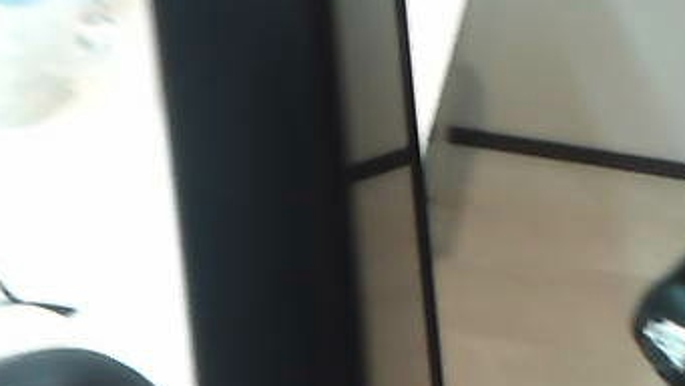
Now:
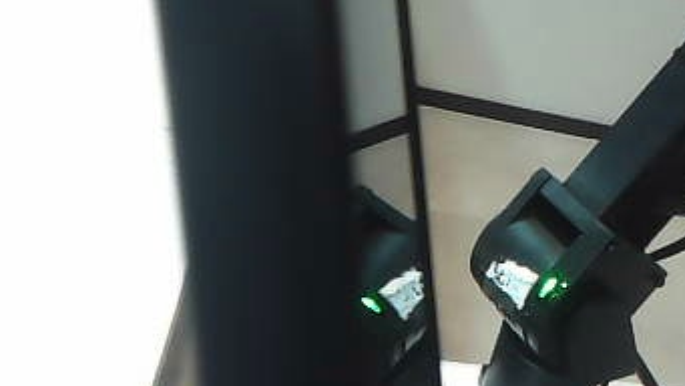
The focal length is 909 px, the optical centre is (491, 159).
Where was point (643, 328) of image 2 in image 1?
out of view
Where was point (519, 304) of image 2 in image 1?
[680, 368]
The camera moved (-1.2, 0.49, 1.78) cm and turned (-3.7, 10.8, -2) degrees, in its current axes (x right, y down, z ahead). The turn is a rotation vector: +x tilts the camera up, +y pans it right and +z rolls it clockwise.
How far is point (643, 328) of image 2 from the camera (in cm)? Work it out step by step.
In image 1: out of view, so can't triangulate
Depth ≈ 180.5 cm
